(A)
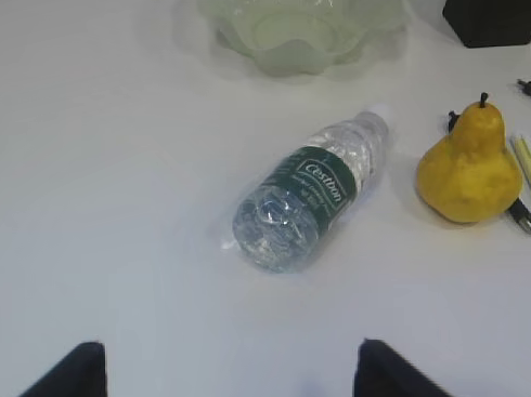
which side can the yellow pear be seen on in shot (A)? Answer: right
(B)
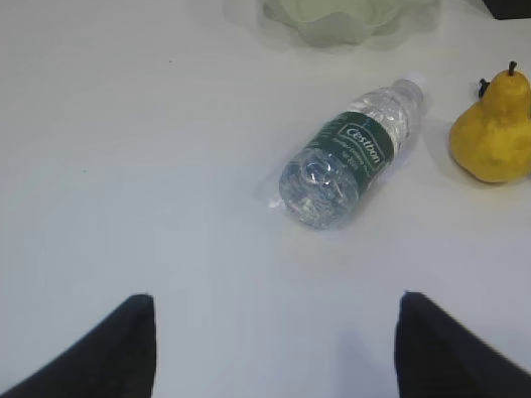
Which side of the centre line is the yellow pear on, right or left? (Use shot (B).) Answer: right
